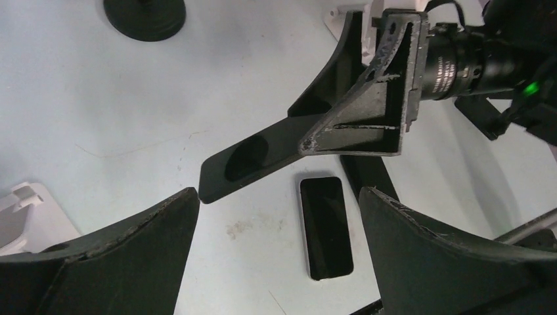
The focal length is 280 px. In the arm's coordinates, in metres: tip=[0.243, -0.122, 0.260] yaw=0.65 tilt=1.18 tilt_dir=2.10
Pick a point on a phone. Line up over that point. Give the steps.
Phone: pixel (324, 209)
Where the gripper would land: (226, 221)
Offset right in the picture ≈ 0.143 m
Offset up in the picture ≈ 0.018 m
Picture right, in the arm's axes = (cos(yaw), sin(yaw)) = (cos(0.65), sin(0.65)) = (0.796, 0.605)
Picture up, in the arm's axes = (-sin(yaw), cos(yaw)) = (-0.605, 0.796)
Move = offset right × picture right + offset up × picture up = 0.143 × (0.796, 0.605) + 0.018 × (-0.605, 0.796) = (0.103, 0.101) m
Goal = tip + move = (0.243, -0.122) + (0.103, 0.101) = (0.346, -0.021) m
Length of the move = √(0.103² + 0.101²) = 0.144 m
Already lined up (within 0.02 m)? 0.144 ≥ 0.02, so no
